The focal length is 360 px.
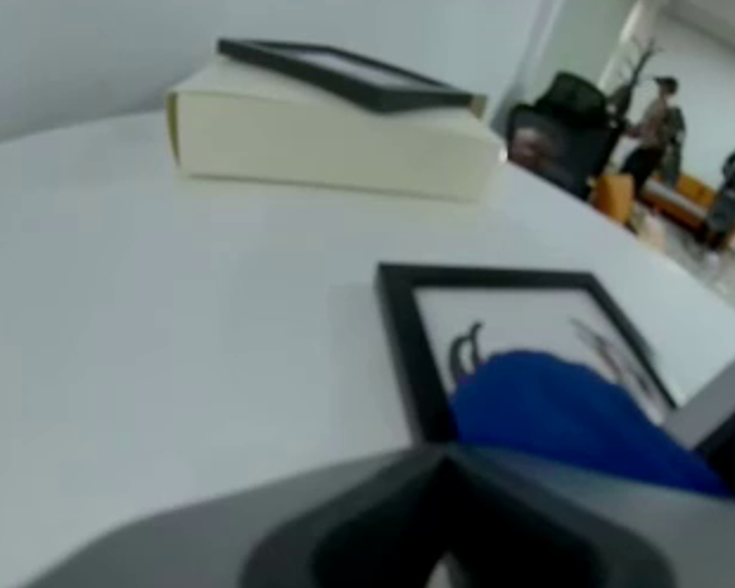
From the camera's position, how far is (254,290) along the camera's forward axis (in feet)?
0.572

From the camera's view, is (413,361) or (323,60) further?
(323,60)

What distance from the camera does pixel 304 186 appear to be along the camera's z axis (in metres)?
0.258

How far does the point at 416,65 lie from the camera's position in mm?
758

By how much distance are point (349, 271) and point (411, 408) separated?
3.56 inches

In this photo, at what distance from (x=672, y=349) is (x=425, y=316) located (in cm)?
17.3

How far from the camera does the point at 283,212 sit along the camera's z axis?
0.747ft

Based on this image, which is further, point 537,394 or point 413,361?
point 413,361

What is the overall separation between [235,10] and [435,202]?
0.421 meters

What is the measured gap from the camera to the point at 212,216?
0.213m

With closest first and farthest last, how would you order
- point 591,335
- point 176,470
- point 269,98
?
point 176,470 → point 591,335 → point 269,98

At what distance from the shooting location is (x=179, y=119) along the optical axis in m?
0.211

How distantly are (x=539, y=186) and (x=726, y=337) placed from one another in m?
0.244

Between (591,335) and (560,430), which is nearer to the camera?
(560,430)

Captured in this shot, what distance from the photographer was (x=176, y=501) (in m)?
0.102

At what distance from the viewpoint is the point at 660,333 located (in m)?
0.193

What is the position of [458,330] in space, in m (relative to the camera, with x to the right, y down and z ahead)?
(0.042, 0.018, 0.163)

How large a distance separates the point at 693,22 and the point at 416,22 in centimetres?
449.7

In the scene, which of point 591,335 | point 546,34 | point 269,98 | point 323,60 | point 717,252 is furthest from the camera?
point 717,252

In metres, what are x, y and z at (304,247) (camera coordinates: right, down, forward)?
(-0.036, -0.026, 0.204)

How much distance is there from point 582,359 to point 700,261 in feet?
12.068

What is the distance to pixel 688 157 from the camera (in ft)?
9.381

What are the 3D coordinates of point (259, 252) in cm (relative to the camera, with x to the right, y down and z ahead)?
(-5.9, -2.2, 19.5)
